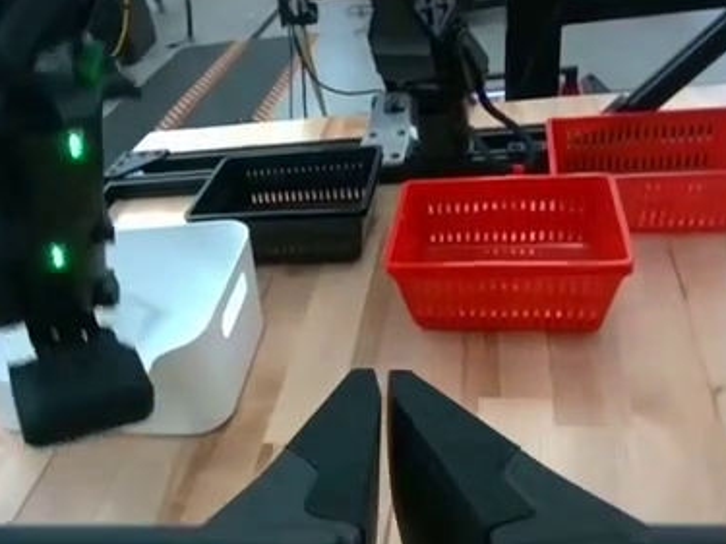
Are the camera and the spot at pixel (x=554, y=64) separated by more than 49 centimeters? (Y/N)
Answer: Y
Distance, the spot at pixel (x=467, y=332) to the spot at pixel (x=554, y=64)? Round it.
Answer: 70 centimeters
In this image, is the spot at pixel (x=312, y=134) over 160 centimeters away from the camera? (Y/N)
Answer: N
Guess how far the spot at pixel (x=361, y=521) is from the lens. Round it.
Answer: 6 centimeters
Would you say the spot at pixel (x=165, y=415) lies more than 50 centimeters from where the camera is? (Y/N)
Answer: N
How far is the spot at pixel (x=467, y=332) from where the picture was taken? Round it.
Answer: 44 centimeters
